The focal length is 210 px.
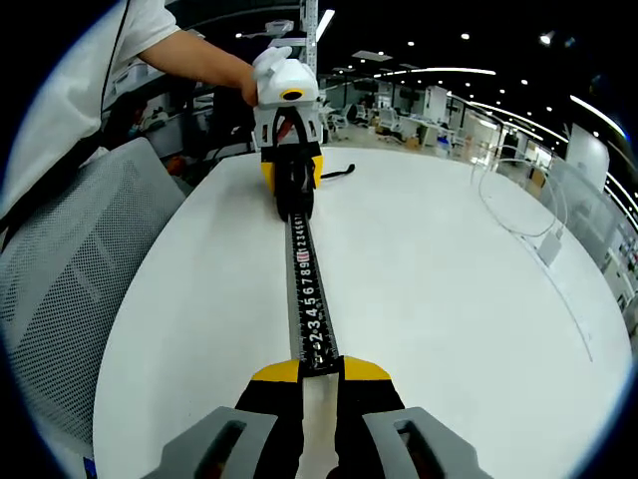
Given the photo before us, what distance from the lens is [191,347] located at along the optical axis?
128 millimetres

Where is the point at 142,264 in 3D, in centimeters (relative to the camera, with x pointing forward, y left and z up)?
(18.9, 21.9, -1.3)

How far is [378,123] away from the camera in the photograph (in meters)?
3.922

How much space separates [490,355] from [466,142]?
553.8 cm

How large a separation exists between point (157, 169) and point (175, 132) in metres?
1.055

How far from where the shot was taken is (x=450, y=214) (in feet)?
0.948

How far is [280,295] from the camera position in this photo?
17.1 cm

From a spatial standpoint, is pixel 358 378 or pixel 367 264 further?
pixel 367 264

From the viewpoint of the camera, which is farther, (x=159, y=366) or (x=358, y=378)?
(x=159, y=366)

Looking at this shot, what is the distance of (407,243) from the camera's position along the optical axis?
226 millimetres

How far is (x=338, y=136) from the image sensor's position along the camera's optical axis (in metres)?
3.711

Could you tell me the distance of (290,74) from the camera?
6.94 inches

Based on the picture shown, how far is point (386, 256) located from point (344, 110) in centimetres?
522.4

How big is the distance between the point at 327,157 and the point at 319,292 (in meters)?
0.401

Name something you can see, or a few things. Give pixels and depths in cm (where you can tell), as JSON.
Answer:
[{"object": "case", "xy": [292, 185], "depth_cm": 22.6}, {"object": "grey mesh chair", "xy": [61, 289]}]

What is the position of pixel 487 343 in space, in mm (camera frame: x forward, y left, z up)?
(130, -146, -79)

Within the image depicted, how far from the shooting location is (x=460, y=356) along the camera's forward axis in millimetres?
126

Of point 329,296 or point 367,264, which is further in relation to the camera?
point 367,264
